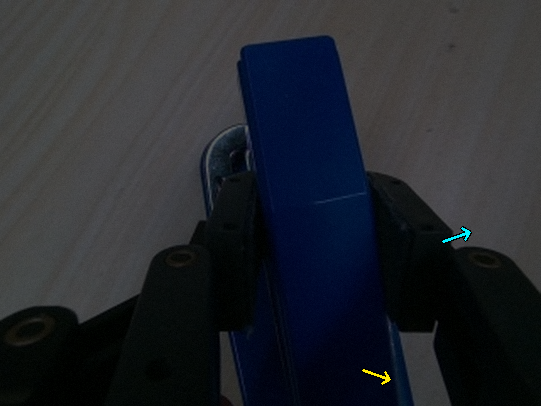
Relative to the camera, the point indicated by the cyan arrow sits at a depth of 134 mm.
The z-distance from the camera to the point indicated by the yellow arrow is 82 mm.
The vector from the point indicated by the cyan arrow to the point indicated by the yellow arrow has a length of 76 mm.
